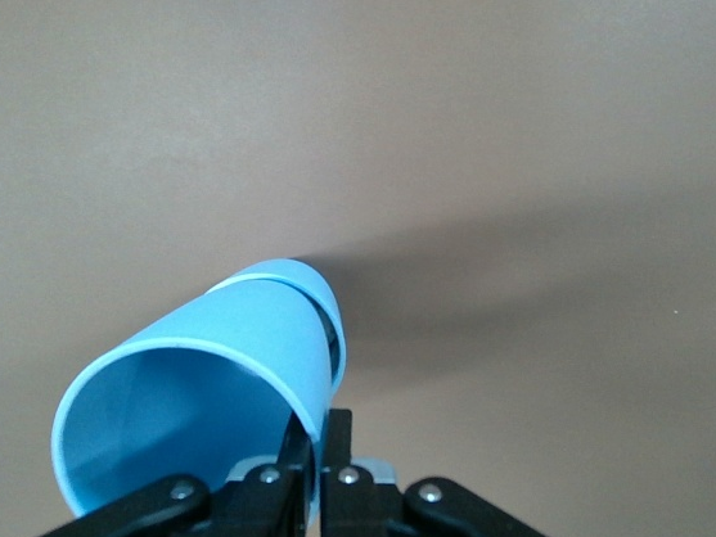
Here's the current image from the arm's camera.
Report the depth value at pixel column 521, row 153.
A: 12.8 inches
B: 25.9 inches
A
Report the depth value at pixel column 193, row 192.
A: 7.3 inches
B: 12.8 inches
B
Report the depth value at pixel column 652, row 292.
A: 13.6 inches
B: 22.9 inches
A
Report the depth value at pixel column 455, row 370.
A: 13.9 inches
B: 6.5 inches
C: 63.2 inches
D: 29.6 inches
A
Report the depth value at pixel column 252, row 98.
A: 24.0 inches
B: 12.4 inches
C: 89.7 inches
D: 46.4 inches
B
